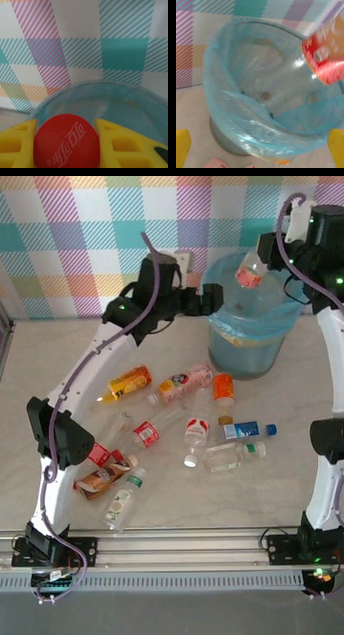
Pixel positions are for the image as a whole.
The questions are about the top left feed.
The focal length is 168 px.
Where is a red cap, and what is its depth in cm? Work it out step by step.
Location: (66, 142)
Edges: (34, 140), (98, 140)
Span in pixels = 98 - 34 = 64 px
True span ≈ 2.9 cm
Depth = focal length × true span / span in pixels = 168 × 2.9 / 64 = 7.6 cm
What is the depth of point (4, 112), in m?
0.685
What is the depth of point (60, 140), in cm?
7.2
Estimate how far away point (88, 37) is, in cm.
34.3
